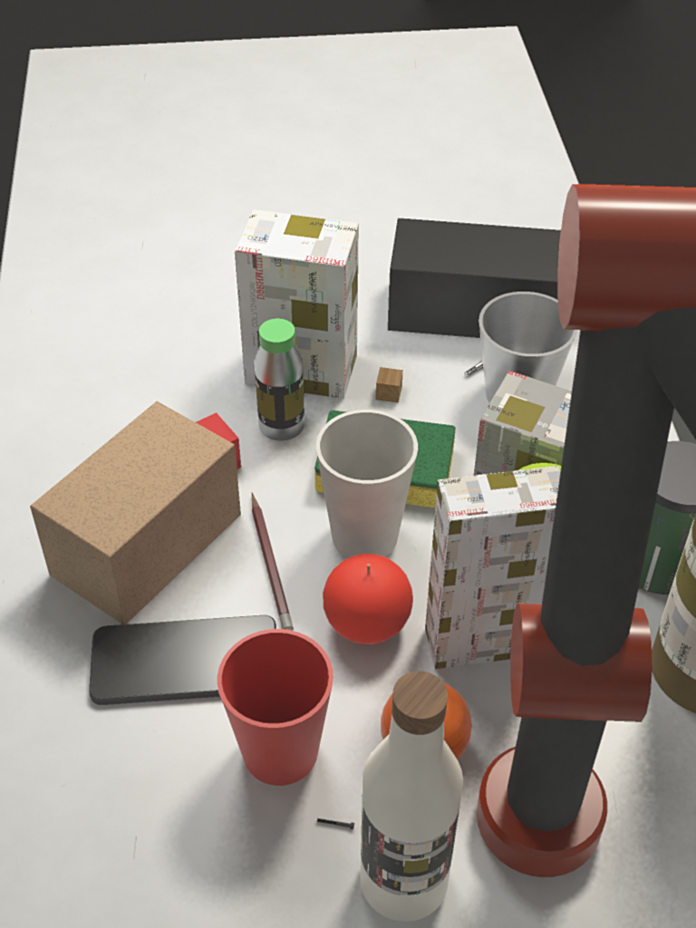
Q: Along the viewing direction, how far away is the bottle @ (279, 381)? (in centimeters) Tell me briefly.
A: Somewhere near 106.9 cm.
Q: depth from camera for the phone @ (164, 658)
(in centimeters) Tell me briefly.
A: Close to 95.4 cm.
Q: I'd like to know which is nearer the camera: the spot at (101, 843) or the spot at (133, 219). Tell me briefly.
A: It looks like the spot at (101, 843) is nearer.
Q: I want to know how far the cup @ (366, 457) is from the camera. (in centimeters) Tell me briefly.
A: That's 102.1 cm.
